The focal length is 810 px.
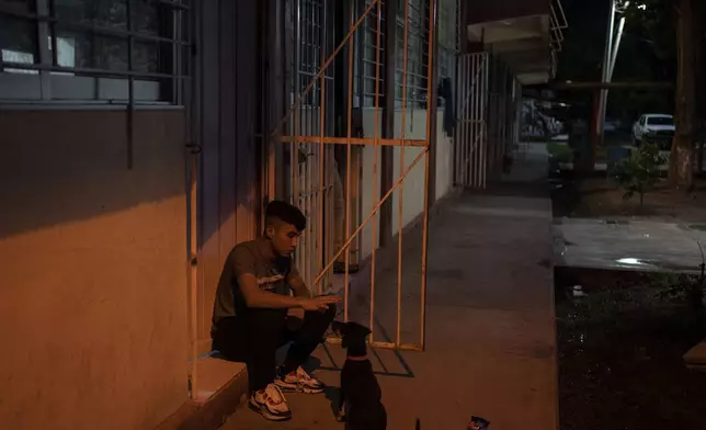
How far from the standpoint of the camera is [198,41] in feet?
13.5

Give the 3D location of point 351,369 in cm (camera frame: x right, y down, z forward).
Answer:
(-1, 73, 388)

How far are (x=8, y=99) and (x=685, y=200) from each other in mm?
15581

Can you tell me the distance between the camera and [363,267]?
7.24 metres

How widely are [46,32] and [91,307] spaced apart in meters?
1.01

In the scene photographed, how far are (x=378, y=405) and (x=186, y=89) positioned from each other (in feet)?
5.87

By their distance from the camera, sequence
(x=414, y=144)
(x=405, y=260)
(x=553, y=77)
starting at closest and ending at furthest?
1. (x=414, y=144)
2. (x=405, y=260)
3. (x=553, y=77)

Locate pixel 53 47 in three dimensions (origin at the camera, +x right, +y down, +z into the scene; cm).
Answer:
(-107, -59, 289)

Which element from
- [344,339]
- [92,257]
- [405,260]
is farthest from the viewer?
[405,260]

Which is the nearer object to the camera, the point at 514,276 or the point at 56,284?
the point at 56,284

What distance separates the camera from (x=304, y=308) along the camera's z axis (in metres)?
4.11

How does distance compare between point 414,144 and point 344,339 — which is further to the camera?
point 414,144

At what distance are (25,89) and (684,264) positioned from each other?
26.9 ft

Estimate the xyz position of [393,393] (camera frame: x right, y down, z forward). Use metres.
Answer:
(0.23, 1.01, 4.61)

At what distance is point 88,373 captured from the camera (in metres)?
3.08

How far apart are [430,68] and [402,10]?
512cm

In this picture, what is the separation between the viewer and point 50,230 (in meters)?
2.79

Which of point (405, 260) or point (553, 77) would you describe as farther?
point (553, 77)

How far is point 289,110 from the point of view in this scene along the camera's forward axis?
5250 mm

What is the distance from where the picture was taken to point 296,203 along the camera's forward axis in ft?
17.9

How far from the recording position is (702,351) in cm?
572

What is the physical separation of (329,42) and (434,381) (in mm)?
2943

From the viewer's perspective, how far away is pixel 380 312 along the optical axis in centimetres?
637
